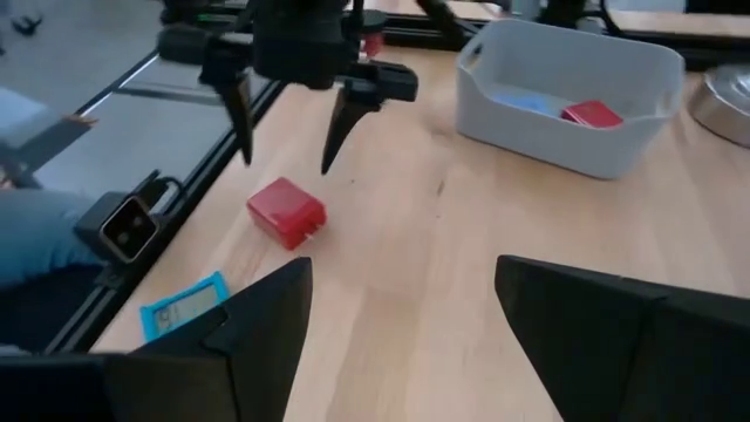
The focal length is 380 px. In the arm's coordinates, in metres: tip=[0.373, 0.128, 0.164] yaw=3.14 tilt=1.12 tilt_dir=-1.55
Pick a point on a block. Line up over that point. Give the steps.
Block: at (285, 211)
Where the gripper would land: below the image
Gap right in the image: about -0.095 m
Gap up in the image: about 0.166 m
Image right, in the arm's axes = (cos(yaw), sin(yaw)) = (cos(3.14), sin(3.14)) = (-1.000, 0.002)
Image up, in the arm's axes = (-sin(yaw), cos(yaw)) = (-0.002, -1.000)
Move = gap right * image right + gap up * image up = -0.095 * (-1.000, 0.002) + 0.166 * (-0.002, -1.000) = (0.095, -0.166) m
Target = tip + move = (0.373, 0.128) + (0.095, -0.166) = (0.468, -0.038) m
Length of the move = sqrt(0.095^2 + (-0.166)^2) = 0.191 m
Already lined up (within 0.02 m)? 0.191 >= 0.02, so no
